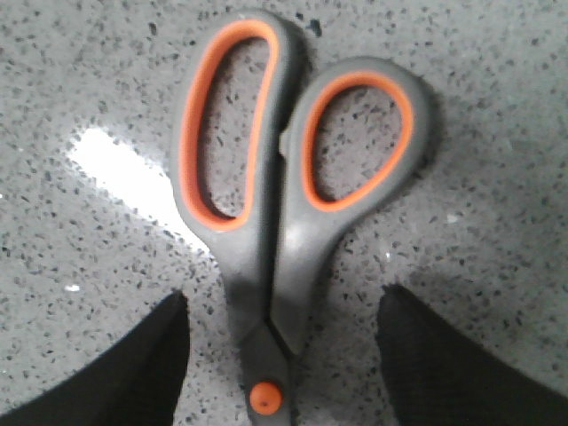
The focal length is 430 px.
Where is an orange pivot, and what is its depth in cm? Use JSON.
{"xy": [264, 397], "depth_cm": 13.9}
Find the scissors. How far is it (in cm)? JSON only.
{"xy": [271, 248], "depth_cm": 13.8}
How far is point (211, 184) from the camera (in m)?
0.147
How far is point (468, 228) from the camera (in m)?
0.138
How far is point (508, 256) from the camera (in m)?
0.137
